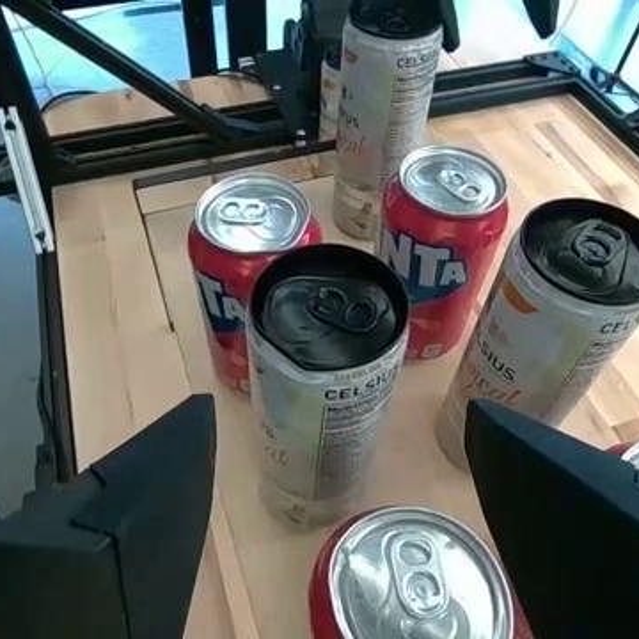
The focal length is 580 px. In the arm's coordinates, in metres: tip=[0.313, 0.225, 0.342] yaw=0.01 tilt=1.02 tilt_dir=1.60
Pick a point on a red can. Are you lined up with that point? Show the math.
Red can: pixel (407, 570)
Going straight down, the gripper lands at: (344, 551)
Gap right in the picture ≈ 0.019 m
Gap up in the picture ≈ -0.006 m
Picture right, in the arm's axes = (cos(yaw), sin(yaw)) = (cos(0.01), sin(0.01)) = (1.000, 0.010)
Picture up, in the arm's axes = (-sin(yaw), cos(yaw)) = (-0.010, 1.000)
Move = gap right × picture right + gap up × picture up = 0.019 × (1.000, 0.010) + (-0.006) × (-0.010, 1.000) = (0.019, -0.006) m
Target = tip + move = (0.313, 0.225) + (0.019, -0.006) = (0.332, 0.219) m
Length of the move = √(0.019² + (-0.006)²) = 0.01992 m
Lined up (within 0.02 m)? 0.01992 < 0.02, so yes
